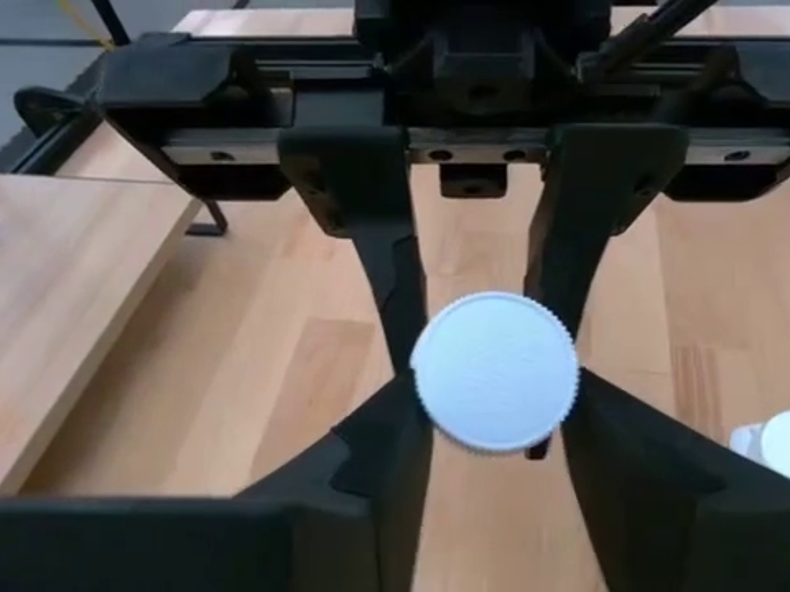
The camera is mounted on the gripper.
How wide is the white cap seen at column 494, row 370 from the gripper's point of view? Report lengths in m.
I'd say 0.03 meters.
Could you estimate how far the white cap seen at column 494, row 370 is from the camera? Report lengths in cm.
Roughly 8 centimeters from the viewpoint.
